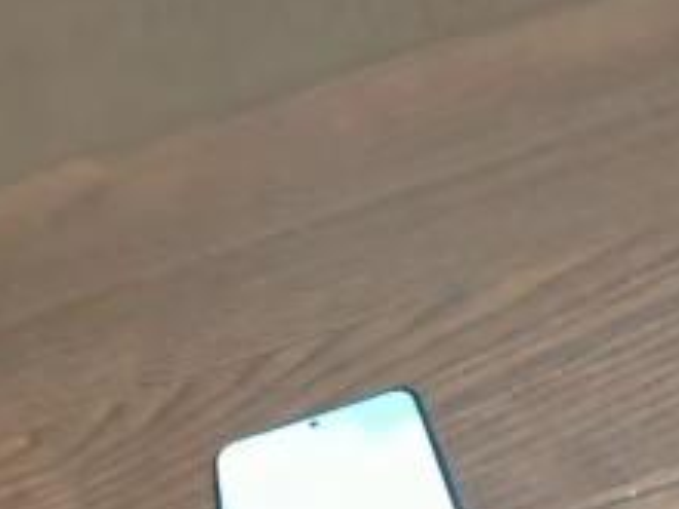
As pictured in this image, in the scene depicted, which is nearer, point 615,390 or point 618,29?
point 615,390

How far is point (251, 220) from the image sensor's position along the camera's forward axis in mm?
502

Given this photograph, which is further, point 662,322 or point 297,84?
point 297,84

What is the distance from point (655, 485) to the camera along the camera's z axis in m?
0.31

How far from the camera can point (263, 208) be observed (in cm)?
50.7

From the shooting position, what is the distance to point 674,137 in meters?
0.47

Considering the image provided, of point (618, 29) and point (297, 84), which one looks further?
point (297, 84)

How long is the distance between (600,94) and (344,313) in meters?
0.20

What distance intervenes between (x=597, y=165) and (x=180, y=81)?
268mm

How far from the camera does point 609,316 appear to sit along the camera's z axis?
1.231 feet

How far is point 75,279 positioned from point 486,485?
0.26 m

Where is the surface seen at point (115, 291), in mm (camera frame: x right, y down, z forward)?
(-107, 17, 478)

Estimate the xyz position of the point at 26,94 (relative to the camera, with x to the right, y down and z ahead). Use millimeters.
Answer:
(-188, -96, 592)

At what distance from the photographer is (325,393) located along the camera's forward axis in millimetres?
380

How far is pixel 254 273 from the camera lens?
0.46 meters

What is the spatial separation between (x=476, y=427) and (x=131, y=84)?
1.146 ft

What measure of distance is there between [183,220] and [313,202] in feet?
0.23

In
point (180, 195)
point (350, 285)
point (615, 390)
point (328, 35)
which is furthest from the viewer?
point (328, 35)

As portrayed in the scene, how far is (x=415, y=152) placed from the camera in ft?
1.70

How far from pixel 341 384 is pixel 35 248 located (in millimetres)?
231

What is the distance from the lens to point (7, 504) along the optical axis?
14.66 inches

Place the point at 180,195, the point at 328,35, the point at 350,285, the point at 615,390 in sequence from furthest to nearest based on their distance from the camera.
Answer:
1. the point at 328,35
2. the point at 180,195
3. the point at 350,285
4. the point at 615,390

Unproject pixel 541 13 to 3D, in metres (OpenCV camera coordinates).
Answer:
(0.127, -0.152, 0.627)
